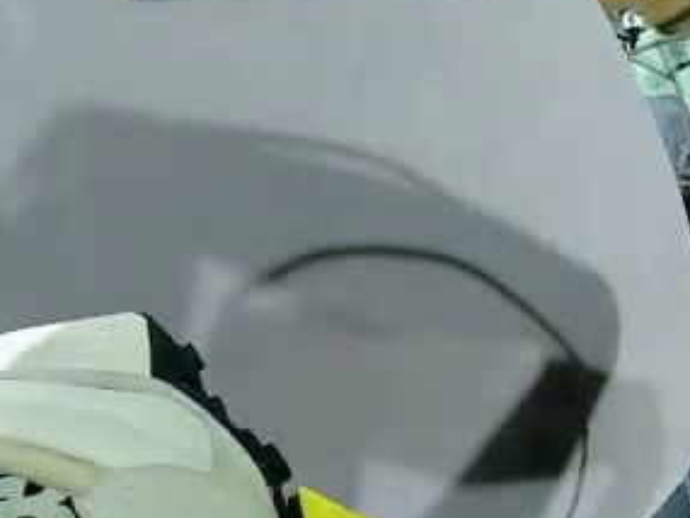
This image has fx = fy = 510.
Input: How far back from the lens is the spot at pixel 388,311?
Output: 0.347 meters.
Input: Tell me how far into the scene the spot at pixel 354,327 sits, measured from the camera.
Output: 0.333 meters.
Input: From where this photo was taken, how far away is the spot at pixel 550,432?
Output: 0.404 meters.
